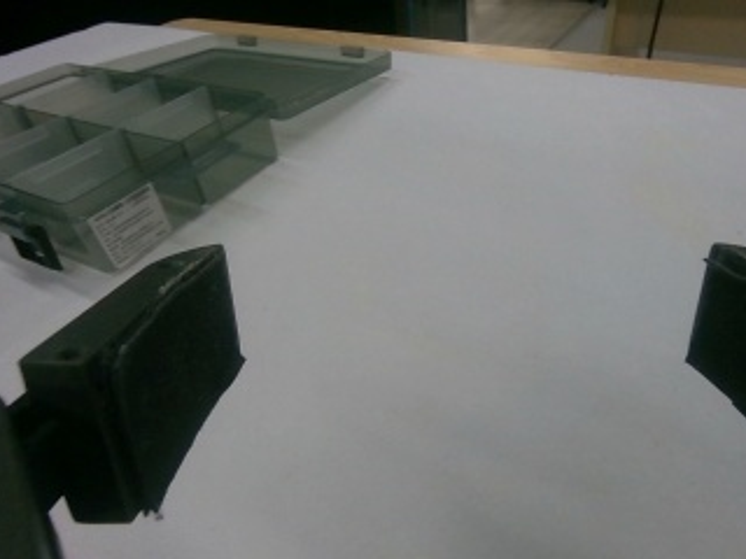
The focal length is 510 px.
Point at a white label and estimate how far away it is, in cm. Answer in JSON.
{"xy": [131, 227], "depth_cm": 24.0}
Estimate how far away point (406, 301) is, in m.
0.217
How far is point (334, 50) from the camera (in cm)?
46.8
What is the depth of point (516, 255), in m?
0.234
